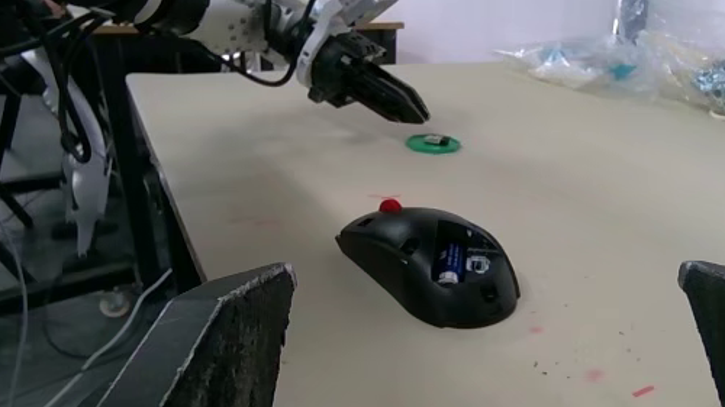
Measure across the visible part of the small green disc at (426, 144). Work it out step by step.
True size ≈ 4.8 cm
Opposite edges: (406, 144), (460, 144)
Size in pixels = 460 − 406 = 54 px
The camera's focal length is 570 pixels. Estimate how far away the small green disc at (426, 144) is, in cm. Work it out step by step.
Distance from the camera = focal length × true size / size in pixels = 570 × 4.8 / 54 = 50.7 cm
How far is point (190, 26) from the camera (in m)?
0.438
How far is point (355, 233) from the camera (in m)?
0.306
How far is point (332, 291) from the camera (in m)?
0.286
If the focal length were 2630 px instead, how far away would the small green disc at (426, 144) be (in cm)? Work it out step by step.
Distance from the camera = focal length × true size / size in pixels = 2630 × 4.8 / 54 = 233.8 cm
